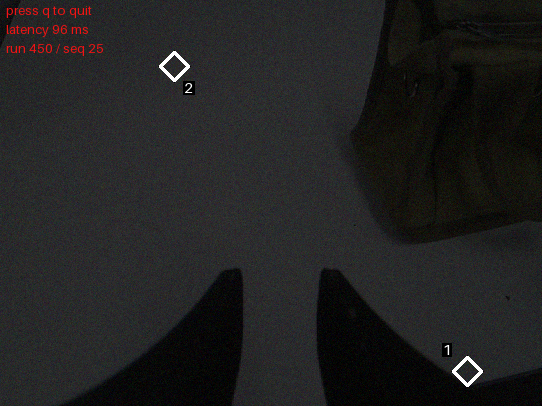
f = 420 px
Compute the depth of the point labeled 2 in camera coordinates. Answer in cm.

63.4 centimetres

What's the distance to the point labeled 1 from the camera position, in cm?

33.1 centimetres

